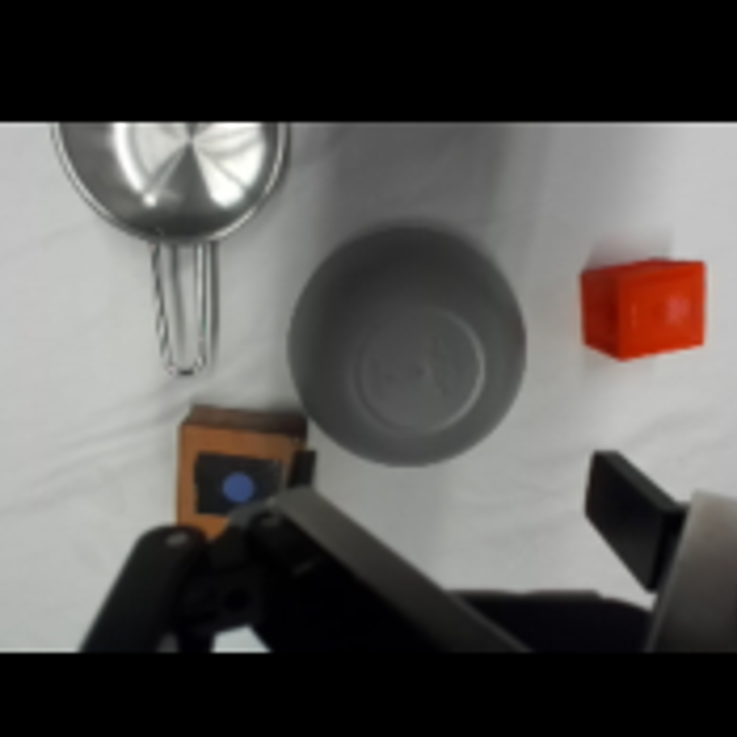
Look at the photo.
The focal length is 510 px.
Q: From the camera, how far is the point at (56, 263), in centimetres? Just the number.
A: 36.0
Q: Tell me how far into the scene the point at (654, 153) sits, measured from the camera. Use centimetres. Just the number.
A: 37.9
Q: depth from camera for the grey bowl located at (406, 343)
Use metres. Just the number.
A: 0.330
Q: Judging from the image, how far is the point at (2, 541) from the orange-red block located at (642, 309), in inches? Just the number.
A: 20.4
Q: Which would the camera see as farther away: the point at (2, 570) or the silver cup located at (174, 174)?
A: point at (2, 570)
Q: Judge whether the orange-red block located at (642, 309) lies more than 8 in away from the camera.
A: yes
